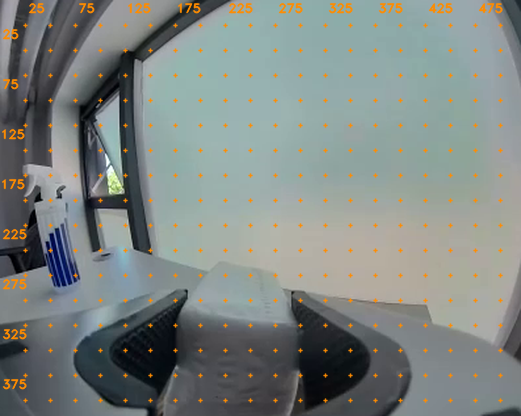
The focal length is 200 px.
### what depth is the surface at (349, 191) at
57.4 cm from the camera.

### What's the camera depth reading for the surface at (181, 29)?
I'd say 69.8 cm.

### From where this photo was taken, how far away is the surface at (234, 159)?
The depth is 72.6 cm.

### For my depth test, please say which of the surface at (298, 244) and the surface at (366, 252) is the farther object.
The surface at (298, 244) sits farther back.

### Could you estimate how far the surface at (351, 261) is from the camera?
I'd say 60.8 cm.

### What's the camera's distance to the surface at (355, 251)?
59.7 cm, roughly.

